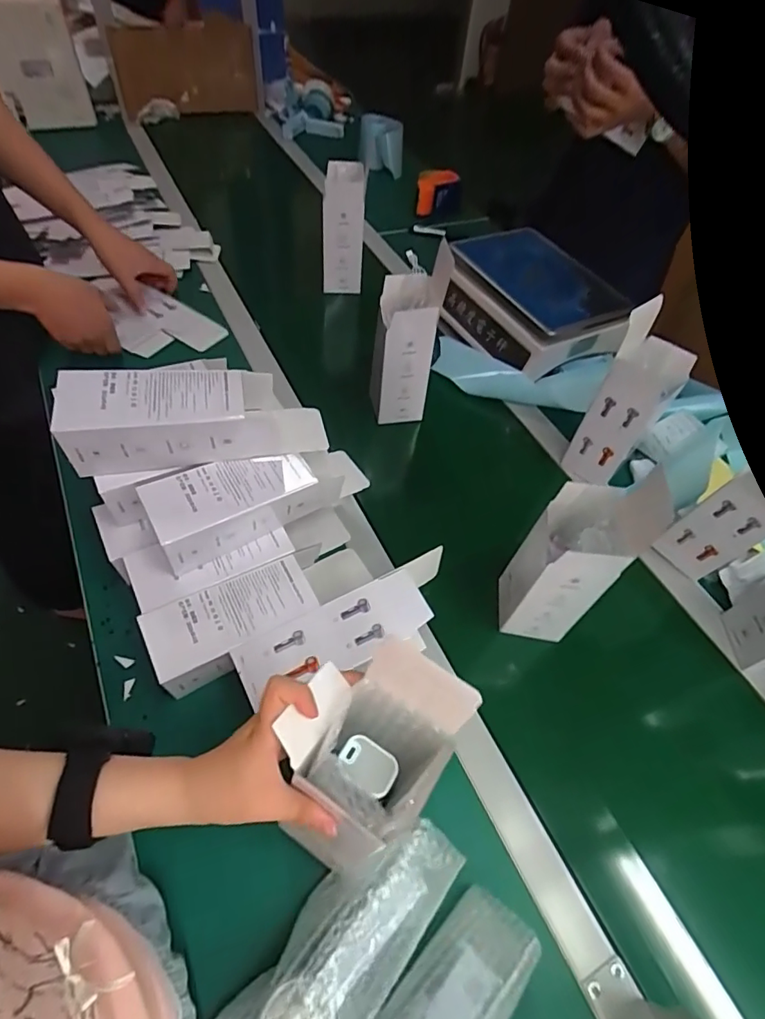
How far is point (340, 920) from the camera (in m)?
0.351
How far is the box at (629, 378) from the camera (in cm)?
66.1
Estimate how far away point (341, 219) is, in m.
0.866
